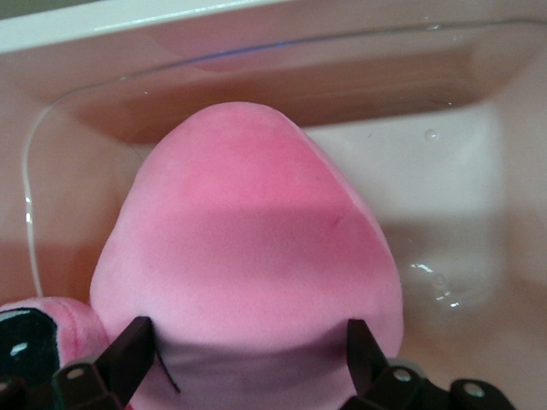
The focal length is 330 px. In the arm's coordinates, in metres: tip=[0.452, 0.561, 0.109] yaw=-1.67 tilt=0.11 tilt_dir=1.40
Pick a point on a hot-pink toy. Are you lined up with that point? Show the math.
Hot-pink toy: pixel (244, 243)
Where the gripper would land: (253, 326)
Error right in the image ≈ 0.000 m
Error up in the image ≈ 0.045 m
Image right, in the arm's axes = (cos(yaw), sin(yaw)) = (cos(-1.67), sin(-1.67)) = (-0.099, -0.995)
Image up, in the arm's axes = (-sin(yaw), cos(yaw)) = (0.995, -0.099)
Move = error right · image right + error up · image up = 0.000 · (-0.099, -0.995) + 0.045 · (0.995, -0.099) = (0.045, -0.004) m
Goal = tip + move = (0.452, 0.561) + (0.045, -0.004) = (0.497, 0.557) m
Length of the move = √(0.045² + (-0.004)²) = 0.045 m
Lined up (within 0.02 m)? 0.045 ≥ 0.02, so no
